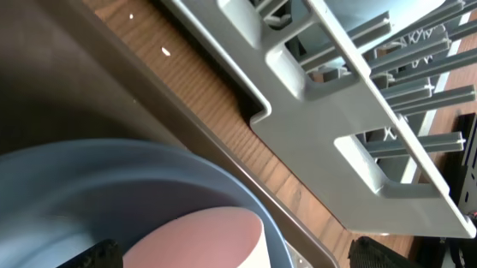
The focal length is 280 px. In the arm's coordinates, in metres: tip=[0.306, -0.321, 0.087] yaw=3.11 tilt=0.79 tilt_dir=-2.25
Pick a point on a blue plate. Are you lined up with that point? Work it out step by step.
Blue plate: pixel (44, 197)
Spot straight below the gripper: (168, 230)
Error right in the image ≈ -0.059 m
Error up in the image ≈ 0.018 m
Image right, in the arm's axes = (cos(yaw), sin(yaw)) = (cos(3.11), sin(3.11)) = (-1.000, 0.032)
Image up, in the arm's axes = (-sin(yaw), cos(yaw)) = (-0.032, -1.000)
Move = error right × image right + error up × image up = -0.059 × (-1.000, 0.032) + 0.018 × (-0.032, -1.000) = (0.058, -0.020) m
Goal = tip + move = (0.306, -0.321) + (0.058, -0.020) = (0.364, -0.341) m
Length of the move = √(0.058² + (-0.020)²) = 0.061 m
Lined up (within 0.02 m)? 0.061 ≥ 0.02, so no
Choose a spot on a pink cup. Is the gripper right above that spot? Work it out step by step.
Pink cup: pixel (193, 252)
Spot straight below the gripper: (168, 230)
Error right in the image ≈ 0.005 m
Error up in the image ≈ -0.008 m
Image right, in the arm's axes = (cos(yaw), sin(yaw)) = (cos(3.11), sin(3.11)) = (-1.000, 0.032)
Image up, in the arm's axes = (-sin(yaw), cos(yaw)) = (-0.032, -1.000)
Move = error right × image right + error up × image up = 0.005 × (-1.000, 0.032) + (-0.008) × (-0.032, -1.000) = (-0.005, 0.008) m
Goal = tip + move = (0.306, -0.321) + (-0.005, 0.008) = (0.301, -0.313) m
Length of the move = √((-0.005)² + 0.008²) = 0.009 m
Lined up (within 0.02 m)? 0.009 < 0.02, so yes
